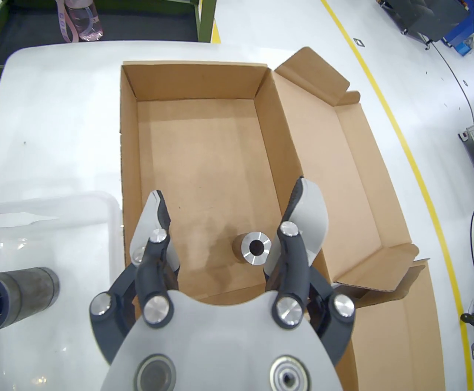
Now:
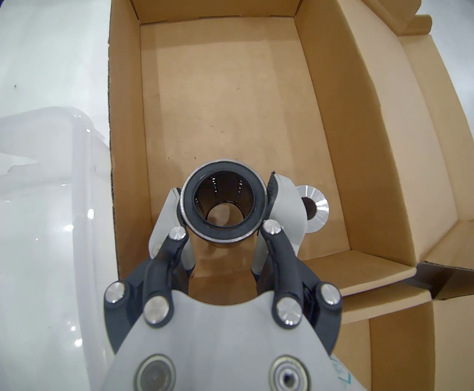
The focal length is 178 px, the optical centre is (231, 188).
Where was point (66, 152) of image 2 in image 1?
[86, 212]
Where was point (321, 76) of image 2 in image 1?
[271, 147]
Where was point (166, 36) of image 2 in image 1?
[158, 112]
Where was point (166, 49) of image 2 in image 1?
[158, 123]
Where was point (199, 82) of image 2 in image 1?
[183, 149]
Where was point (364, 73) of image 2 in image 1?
[295, 153]
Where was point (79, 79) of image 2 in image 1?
[85, 142]
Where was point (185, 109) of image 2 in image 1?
[172, 170]
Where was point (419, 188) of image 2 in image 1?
[334, 229]
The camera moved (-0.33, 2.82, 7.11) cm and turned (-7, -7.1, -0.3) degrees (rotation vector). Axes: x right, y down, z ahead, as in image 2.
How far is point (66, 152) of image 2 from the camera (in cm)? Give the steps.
In image 1: (86, 212)
Lens distortion: too large to triangulate
Depth ≈ 12.8 cm
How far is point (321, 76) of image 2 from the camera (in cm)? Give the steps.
In image 1: (271, 147)
Lens distortion: too large to triangulate
Depth ≈ 19.4 cm
